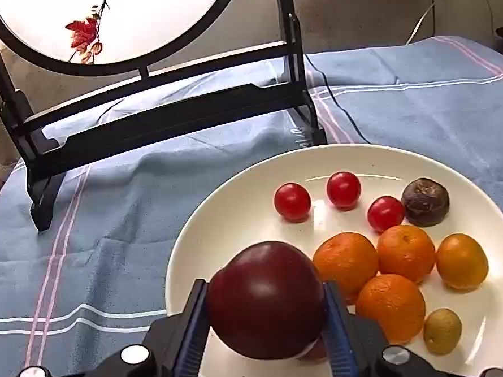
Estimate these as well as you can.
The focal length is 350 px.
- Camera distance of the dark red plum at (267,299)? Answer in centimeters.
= 9.5
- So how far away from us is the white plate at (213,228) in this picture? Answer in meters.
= 0.276
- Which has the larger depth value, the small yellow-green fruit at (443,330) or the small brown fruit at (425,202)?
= small brown fruit
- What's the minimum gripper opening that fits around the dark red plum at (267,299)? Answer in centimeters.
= 3.7
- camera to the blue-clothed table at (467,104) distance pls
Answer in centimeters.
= 41.4
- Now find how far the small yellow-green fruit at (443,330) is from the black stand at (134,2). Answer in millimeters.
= 389
